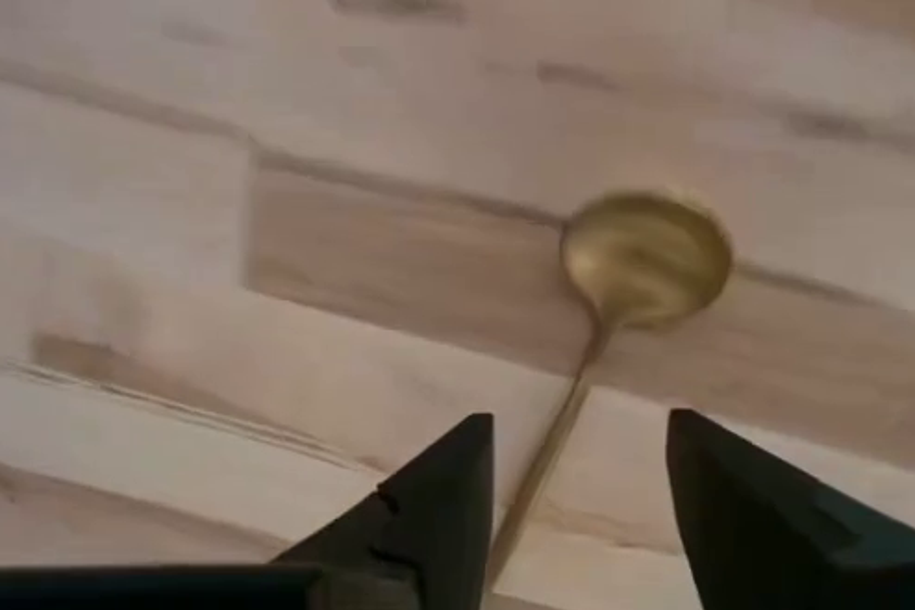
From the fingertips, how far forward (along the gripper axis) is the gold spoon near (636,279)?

The gold spoon near (636,279) is 52 mm ahead.

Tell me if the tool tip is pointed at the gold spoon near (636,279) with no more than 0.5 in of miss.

No.

